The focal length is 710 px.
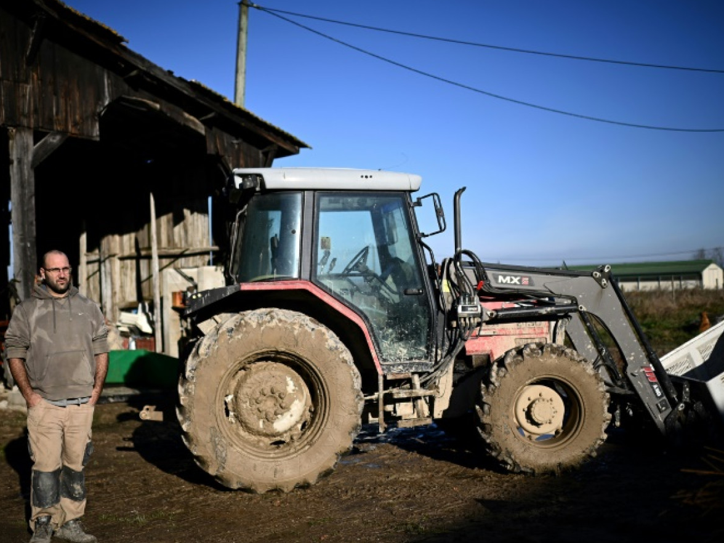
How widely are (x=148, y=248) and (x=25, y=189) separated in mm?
4119

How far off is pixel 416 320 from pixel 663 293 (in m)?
23.3

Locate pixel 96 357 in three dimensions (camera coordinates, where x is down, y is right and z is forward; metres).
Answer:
(0.57, -1.75, 4.62)

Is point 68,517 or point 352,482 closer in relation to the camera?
point 68,517

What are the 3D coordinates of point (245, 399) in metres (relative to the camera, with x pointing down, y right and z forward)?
(0.96, -0.87, 5.26)

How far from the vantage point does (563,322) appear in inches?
247

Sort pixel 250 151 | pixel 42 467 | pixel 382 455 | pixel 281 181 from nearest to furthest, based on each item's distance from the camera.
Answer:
pixel 42 467, pixel 281 181, pixel 382 455, pixel 250 151

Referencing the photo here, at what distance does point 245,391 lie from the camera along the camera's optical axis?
17.3 feet

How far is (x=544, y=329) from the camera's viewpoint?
6.28 m

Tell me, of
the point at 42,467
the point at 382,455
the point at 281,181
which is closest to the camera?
the point at 42,467

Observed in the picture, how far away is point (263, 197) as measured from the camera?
5.61 meters

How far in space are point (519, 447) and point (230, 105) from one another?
7.65 m

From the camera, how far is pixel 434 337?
19.1 feet

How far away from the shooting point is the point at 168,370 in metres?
10.2

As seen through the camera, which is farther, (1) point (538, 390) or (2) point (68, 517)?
(1) point (538, 390)

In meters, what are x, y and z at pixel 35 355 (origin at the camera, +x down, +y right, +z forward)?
(0.52, -2.02, 4.33)

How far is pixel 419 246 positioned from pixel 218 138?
6.62 metres

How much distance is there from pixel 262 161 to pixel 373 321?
7.03 m

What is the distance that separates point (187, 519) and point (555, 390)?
10.4 ft

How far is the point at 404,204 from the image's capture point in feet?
19.1

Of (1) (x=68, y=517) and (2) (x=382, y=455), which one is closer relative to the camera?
(1) (x=68, y=517)

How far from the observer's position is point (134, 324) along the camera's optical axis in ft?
42.8

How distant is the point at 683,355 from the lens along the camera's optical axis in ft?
24.4
